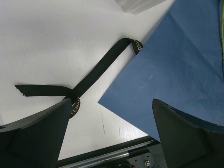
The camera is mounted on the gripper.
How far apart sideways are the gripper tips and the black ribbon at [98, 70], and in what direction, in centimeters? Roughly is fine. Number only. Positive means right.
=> -3
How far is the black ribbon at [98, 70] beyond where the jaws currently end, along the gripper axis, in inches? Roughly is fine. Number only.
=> 5
